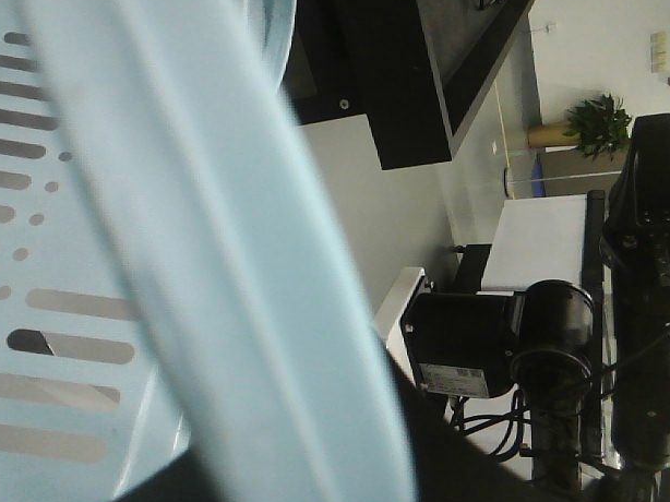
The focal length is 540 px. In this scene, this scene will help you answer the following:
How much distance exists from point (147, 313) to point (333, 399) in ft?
0.58

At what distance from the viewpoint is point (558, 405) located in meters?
0.47

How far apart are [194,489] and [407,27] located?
669 millimetres

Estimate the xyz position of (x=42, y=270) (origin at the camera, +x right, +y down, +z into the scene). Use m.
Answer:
(-0.120, 0.008, 0.220)

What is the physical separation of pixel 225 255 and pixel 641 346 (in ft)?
1.24

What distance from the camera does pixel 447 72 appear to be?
1.00m

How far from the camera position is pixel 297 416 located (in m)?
0.08

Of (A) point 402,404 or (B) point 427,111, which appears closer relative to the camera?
(A) point 402,404

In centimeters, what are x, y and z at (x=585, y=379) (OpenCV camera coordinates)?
(20.4, 10.4, 45.1)

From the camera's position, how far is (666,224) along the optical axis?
1.100 feet

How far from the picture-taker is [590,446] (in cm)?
42.0

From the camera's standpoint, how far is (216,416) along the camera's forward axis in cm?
11.5

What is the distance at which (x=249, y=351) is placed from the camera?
3.26 inches

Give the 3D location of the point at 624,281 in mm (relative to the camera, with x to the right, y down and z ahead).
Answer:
(191, 20, 362)

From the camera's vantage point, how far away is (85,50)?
0.09m

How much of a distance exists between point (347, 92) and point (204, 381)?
2.282ft

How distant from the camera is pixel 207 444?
96mm

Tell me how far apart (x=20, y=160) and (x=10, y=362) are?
0.314 ft

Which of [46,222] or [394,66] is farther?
[394,66]

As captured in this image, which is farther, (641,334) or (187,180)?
(641,334)

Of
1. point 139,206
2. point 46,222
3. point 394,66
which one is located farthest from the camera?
point 394,66

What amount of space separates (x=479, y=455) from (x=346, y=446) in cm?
1.8

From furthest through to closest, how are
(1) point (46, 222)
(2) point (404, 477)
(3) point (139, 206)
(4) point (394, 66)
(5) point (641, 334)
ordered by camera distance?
(4) point (394, 66)
(5) point (641, 334)
(1) point (46, 222)
(3) point (139, 206)
(2) point (404, 477)
